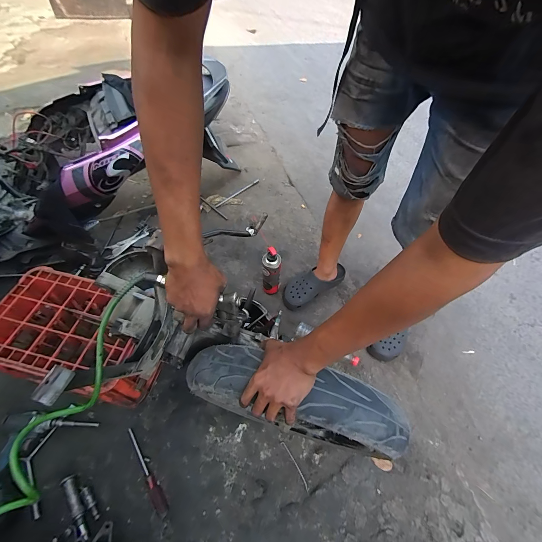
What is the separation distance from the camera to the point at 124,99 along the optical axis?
2.938 ft

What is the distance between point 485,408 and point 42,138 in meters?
1.779

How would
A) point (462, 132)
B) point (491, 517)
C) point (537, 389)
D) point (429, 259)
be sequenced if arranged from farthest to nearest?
point (537, 389) → point (491, 517) → point (462, 132) → point (429, 259)

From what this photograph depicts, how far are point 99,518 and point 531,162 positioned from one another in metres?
1.043

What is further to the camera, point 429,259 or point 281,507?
point 281,507

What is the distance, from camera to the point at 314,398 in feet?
1.391

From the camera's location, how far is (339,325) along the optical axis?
349mm

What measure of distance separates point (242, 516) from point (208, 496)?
10.2cm

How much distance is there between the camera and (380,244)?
1210 millimetres

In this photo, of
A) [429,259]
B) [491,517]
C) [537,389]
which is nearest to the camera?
[429,259]

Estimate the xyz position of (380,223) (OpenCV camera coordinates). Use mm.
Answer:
(513, -220, 1268)

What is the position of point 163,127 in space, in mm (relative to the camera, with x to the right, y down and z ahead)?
(-118, -158, 298)

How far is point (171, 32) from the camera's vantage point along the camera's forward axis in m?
0.261

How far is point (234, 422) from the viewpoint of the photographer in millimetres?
826

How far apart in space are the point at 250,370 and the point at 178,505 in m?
0.555

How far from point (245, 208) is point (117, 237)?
58.0 cm

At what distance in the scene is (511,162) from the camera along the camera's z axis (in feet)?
0.596

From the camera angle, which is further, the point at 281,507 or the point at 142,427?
the point at 142,427

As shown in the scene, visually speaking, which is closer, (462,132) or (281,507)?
(462,132)

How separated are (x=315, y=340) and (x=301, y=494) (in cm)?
62.1

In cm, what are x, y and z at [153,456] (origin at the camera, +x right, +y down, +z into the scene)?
(-33.3, 52.5, 76.9)

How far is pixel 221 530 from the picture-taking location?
68.9 centimetres

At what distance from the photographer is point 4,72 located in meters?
1.628
